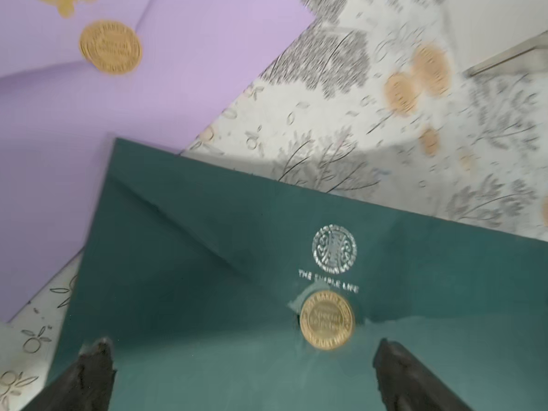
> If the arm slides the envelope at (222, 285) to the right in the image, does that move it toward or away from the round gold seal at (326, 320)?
toward
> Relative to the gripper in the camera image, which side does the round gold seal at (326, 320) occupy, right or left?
right
